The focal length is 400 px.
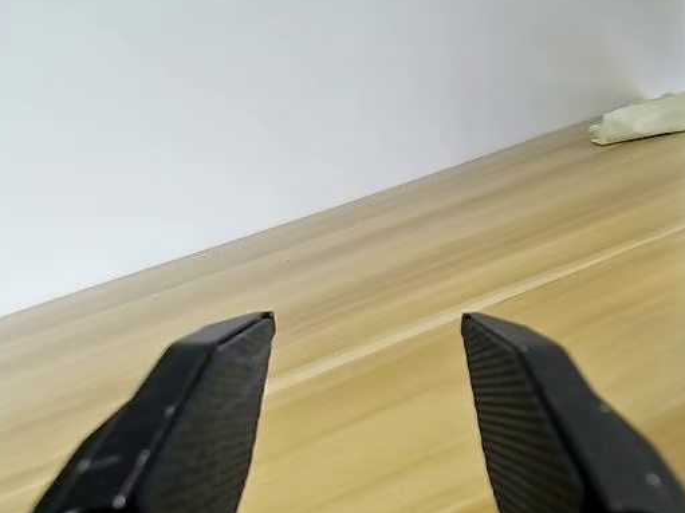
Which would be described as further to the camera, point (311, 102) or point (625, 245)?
point (311, 102)

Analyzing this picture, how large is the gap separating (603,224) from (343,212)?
355 mm

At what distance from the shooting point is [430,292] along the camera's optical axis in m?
0.320

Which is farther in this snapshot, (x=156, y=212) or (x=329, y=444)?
(x=156, y=212)

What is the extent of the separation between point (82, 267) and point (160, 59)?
0.971 feet

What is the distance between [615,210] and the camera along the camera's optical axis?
1.219 ft

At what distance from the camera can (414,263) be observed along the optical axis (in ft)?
1.255

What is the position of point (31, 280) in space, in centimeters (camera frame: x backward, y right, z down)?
(-56.7, -42.1, 3.4)

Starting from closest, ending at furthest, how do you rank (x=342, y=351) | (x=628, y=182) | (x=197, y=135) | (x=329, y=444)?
(x=329, y=444) → (x=342, y=351) → (x=628, y=182) → (x=197, y=135)

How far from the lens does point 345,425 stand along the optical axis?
21.3cm

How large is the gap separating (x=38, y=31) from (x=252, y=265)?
0.361 meters

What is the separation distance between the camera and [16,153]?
51.8 centimetres

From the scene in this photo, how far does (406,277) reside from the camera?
0.358 meters

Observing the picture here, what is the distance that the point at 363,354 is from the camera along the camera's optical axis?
269mm

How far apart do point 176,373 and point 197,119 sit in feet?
1.791

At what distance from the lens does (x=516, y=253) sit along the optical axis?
345mm

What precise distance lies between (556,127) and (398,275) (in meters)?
0.506

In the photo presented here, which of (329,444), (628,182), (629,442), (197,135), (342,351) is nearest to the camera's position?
(629,442)

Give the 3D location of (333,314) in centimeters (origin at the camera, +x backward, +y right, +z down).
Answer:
(-33.6, -0.8, 4.8)

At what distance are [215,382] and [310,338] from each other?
243mm

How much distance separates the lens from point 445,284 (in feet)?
1.066

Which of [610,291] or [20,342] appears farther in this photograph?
[20,342]

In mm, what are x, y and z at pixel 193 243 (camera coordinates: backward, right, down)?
(-603, -217, -19)
